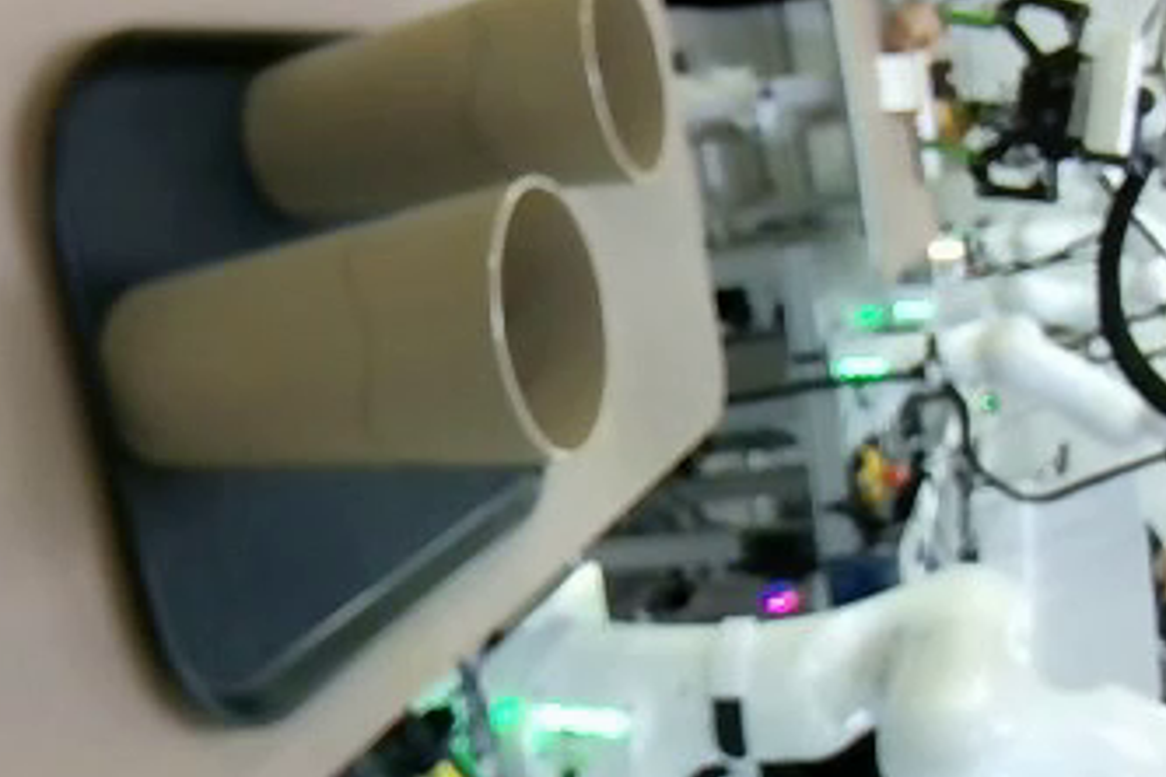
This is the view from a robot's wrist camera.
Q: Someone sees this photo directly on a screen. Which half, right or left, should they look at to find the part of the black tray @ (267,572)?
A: left
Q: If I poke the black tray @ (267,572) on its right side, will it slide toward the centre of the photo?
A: no
